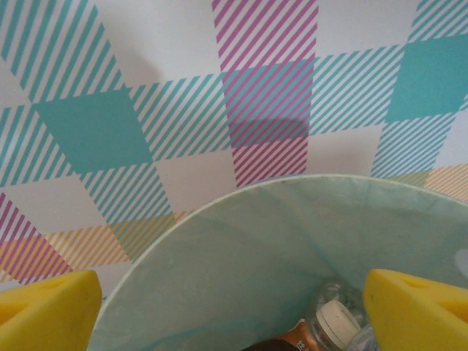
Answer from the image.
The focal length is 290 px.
The horizontal direction the bag at [219, 256] must move in the image to reach the white cap at [338, 320] is right.
The vertical direction in the picture that takes the white cap at [338, 320] to the bag at [219, 256] is up.
